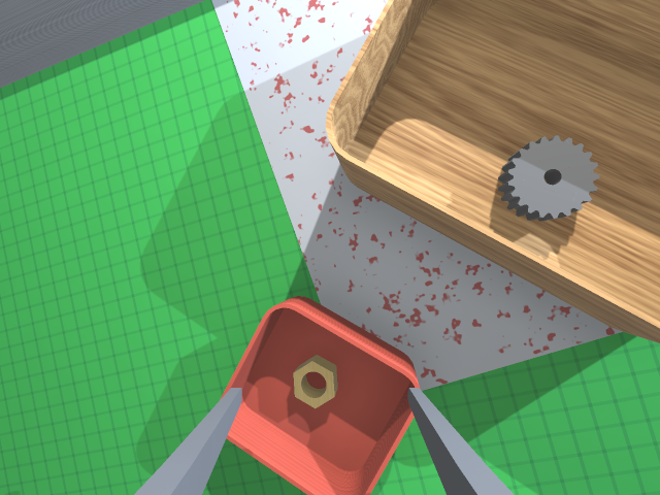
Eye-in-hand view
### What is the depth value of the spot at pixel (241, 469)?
From where the picture was taken, the spot at pixel (241, 469) is about 279 mm away.

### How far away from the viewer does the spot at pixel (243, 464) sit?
The depth at the spot at pixel (243, 464) is 279 mm.

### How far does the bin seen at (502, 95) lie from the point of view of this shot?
The picture puts the bin seen at (502, 95) at a depth of 247 mm.

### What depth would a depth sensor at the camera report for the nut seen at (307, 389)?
From where the picture was taken, the nut seen at (307, 389) is about 259 mm away.

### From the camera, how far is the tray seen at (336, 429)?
From where the picture was taken, the tray seen at (336, 429) is about 263 mm away.

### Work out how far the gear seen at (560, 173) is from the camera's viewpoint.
Judging by eye, the gear seen at (560, 173) is 220 mm from the camera.

